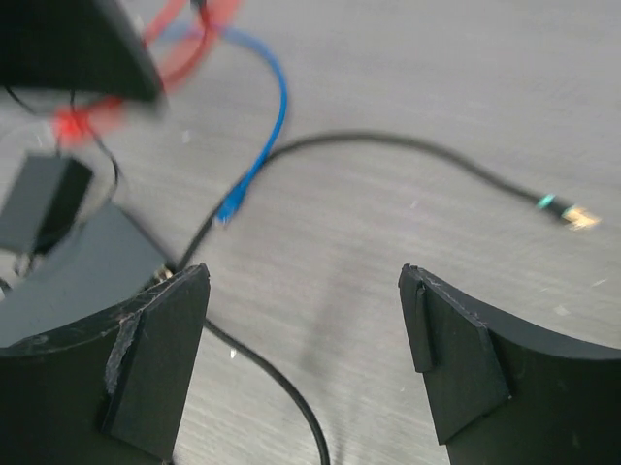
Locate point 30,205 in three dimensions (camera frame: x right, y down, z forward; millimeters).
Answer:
(-269, -25, 359)

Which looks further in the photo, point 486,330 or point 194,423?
point 194,423

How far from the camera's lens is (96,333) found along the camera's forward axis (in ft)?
0.262

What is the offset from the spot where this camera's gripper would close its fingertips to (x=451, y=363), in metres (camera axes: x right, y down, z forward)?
(0.040, 0.017, -0.050)

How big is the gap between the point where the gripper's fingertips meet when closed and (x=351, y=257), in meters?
0.182

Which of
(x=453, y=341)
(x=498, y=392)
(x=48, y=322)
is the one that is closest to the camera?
(x=498, y=392)

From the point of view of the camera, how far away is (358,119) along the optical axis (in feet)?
1.241

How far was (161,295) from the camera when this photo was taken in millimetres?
107

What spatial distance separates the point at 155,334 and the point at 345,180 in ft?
0.903

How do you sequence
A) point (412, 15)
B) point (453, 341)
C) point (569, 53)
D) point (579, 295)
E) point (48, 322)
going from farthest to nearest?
1. point (412, 15)
2. point (569, 53)
3. point (48, 322)
4. point (579, 295)
5. point (453, 341)

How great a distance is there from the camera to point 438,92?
37.5cm

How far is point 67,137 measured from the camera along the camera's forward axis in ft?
1.419

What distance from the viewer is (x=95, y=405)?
0.073 m

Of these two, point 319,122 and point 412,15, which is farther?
point 412,15

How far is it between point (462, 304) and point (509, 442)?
34 mm

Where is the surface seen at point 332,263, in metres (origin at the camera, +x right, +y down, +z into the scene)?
(0.018, 0.027, 0.328)

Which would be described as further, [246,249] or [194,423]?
[246,249]

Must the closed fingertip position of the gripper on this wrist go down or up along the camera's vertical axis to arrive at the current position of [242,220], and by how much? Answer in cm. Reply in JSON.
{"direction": "up", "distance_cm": 2.9}

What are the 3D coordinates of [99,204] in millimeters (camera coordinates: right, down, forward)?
(-220, -28, 390)

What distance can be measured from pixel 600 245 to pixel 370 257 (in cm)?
18.1

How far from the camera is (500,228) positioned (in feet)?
1.038

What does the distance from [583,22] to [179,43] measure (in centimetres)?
44.3

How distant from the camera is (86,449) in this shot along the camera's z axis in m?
0.075

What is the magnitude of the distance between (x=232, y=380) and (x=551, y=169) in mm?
325

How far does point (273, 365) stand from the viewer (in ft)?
0.999

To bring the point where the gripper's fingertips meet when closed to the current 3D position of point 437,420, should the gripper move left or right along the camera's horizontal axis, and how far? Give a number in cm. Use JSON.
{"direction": "right", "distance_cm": 3.9}

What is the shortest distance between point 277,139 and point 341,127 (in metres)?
0.065
